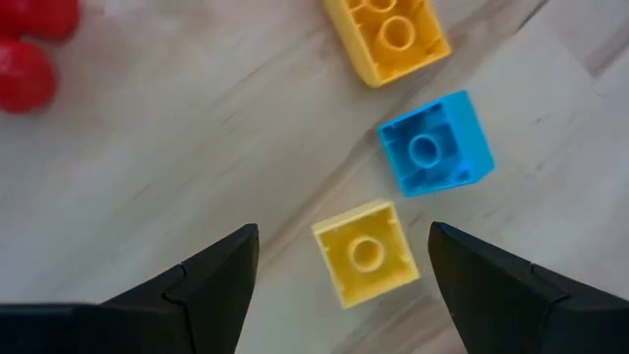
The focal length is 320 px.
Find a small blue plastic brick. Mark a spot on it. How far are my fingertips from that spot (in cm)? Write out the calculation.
Where the fingertips would meet: pixel (346, 235), depth ≈ 11.0 cm
Small blue plastic brick: pixel (433, 142), depth ≈ 11.8 cm
Ahead = object depth - fingertip depth = 11.8 - 11.0 = 0.8 cm
Right of the fingertips ≈ 3.3 cm
Down from the fingertips ≈ -3.3 cm
Straight-line distance = sqrt(ahead^2 + right^2 + down^2) = sqrt(0.8^2 + 3.3^2 + (-3.3)^2) = 4.7 cm
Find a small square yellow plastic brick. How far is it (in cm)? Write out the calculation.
Location: (370, 262)
Opposite edges: (327, 267), (404, 237)
Apparent size = sqrt((404 - 327)^2 + (267 - 237)^2) = 83 px
Real size ≈ 3.1 cm
Distance = focal length * real size / apparent size = 320 * 3.1 / 83 = 12.0 cm
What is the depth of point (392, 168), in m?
0.144
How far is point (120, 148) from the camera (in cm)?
13.5
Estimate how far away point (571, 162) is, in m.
0.151
